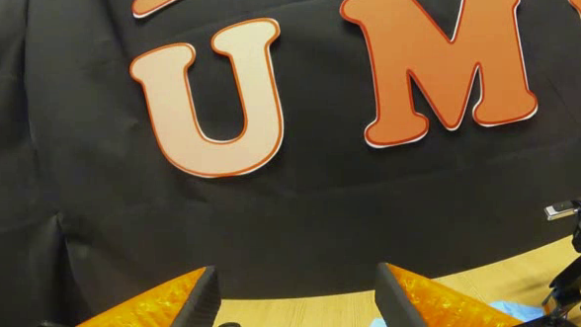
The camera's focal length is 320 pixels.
How far from the camera would you say the point at (373, 224) is? Measure in cm. Reply in plain English.
Answer: The z-distance from the camera to the point at (373, 224) is 63.1 centimeters.
How far into the scene is the point at (314, 232), counting from the camera? Measure in cm. Reply in plain English.
Answer: Relative to the camera, the point at (314, 232) sits at a depth of 65.0 centimeters.
Is the point at (132, 99) out past 80 centimeters from the camera?
Answer: No.
How far away does the point at (489, 290) sit from the point where this was shot? Measure in cm. Reply in plain English.
Answer: Measured from the camera, the point at (489, 290) is 53.1 centimeters away.
How far are the point at (66, 132) and the point at (373, 224) from each other? Measure in cm. Reply in plain English.
Answer: The distance separating the point at (66, 132) and the point at (373, 224) is roughly 72.7 centimeters.
Estimate the distance from the camera to the point at (430, 233). Measure in cm. Reply in plain English.
Answer: The camera's distance to the point at (430, 233) comes out to 62.5 centimeters.
